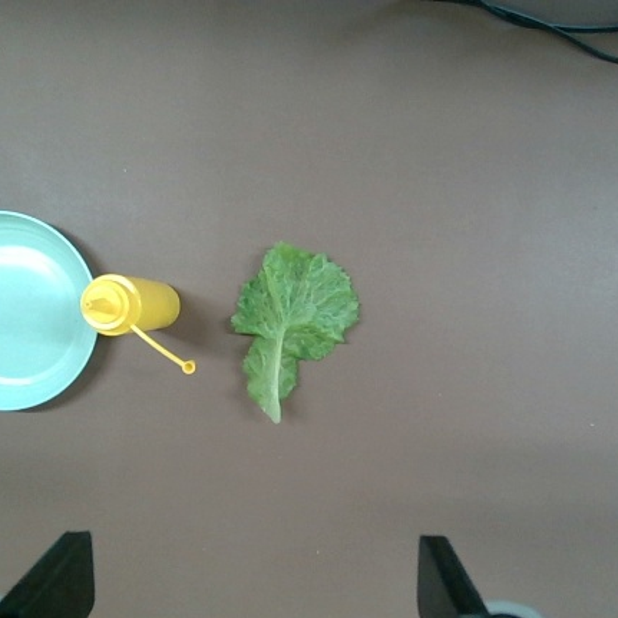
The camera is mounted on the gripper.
[request] In a sideways sweep starting at the far left edge of the camera view, does the gripper line up with the yellow squeeze bottle at [119, 304] before or after its current spot?
[reply] Before
[request] If the yellow squeeze bottle at [119, 304] started tipping sideways toward the lettuce leaf, which side of the yellow squeeze bottle at [119, 304], left or right as the camera sees it, would need a brace?
[reply] Right
